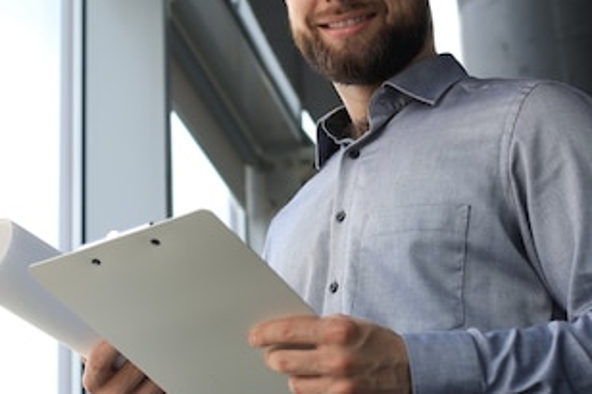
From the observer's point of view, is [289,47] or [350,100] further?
[289,47]

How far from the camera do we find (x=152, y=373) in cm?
169

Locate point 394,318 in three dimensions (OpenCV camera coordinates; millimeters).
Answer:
(110, 135, 1763)

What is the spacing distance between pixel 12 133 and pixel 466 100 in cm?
178

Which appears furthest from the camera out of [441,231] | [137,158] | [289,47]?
[289,47]

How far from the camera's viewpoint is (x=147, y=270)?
59.5 inches

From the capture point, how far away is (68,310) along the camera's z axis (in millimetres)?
1762

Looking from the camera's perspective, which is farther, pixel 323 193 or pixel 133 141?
pixel 133 141

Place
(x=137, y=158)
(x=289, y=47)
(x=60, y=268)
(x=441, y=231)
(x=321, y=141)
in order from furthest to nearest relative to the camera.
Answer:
(x=289, y=47) > (x=137, y=158) > (x=321, y=141) > (x=441, y=231) > (x=60, y=268)

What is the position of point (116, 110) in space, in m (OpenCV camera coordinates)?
(-0.52, -0.25, 4.52)

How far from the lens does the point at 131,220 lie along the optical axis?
444cm

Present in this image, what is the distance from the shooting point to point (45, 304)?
5.67 feet

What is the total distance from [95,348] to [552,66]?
4.04 metres

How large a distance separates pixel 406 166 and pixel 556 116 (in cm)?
18

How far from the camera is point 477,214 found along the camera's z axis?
179 cm

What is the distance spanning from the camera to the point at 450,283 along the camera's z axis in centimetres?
176

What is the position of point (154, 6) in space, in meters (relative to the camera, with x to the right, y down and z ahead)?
(-0.42, -0.57, 4.63)

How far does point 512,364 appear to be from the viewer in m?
1.60

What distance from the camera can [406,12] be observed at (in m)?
1.98

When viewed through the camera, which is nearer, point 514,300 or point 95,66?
point 514,300

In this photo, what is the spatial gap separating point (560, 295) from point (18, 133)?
203cm

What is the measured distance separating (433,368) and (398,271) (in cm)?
23

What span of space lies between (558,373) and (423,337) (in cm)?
14
